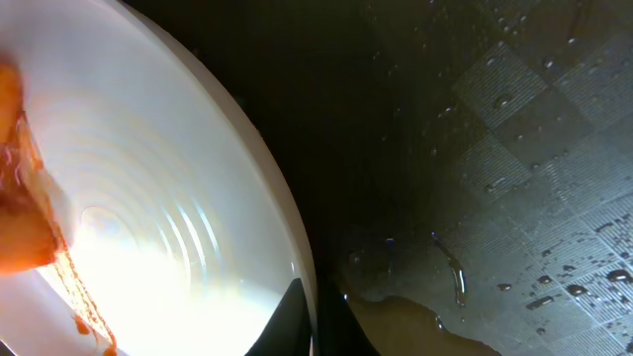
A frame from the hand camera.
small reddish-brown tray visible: No.
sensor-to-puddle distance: 9 cm.
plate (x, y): (148, 169)
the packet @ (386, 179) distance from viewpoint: Can't see any packet.
